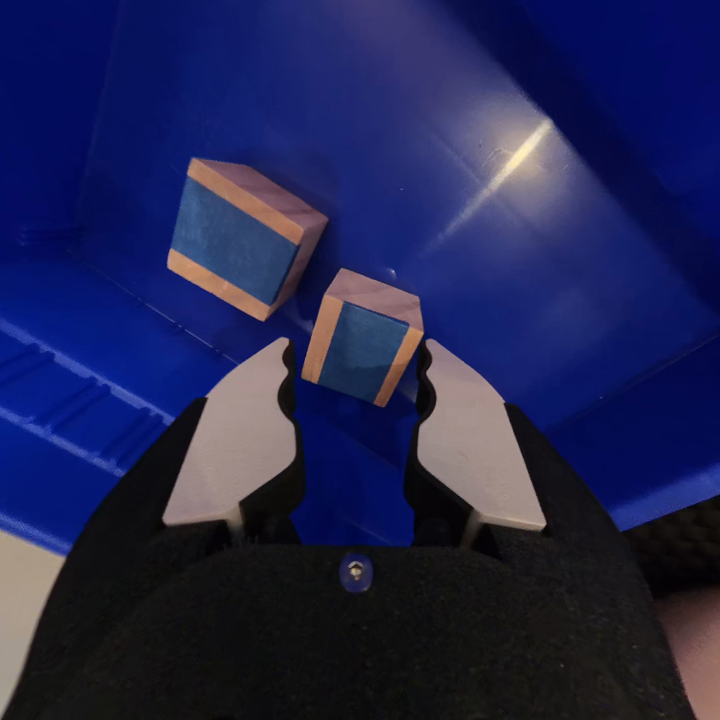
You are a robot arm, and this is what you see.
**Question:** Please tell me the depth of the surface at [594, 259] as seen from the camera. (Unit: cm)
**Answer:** about 12.6 centimetres

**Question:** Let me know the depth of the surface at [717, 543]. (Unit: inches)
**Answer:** about 7.0 inches

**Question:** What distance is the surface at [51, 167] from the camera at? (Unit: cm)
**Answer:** about 12.0 centimetres

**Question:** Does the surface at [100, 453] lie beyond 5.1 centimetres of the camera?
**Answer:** yes

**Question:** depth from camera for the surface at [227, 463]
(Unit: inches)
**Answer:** about 2.8 inches

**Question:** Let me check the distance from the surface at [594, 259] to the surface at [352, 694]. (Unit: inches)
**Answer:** about 6.2 inches

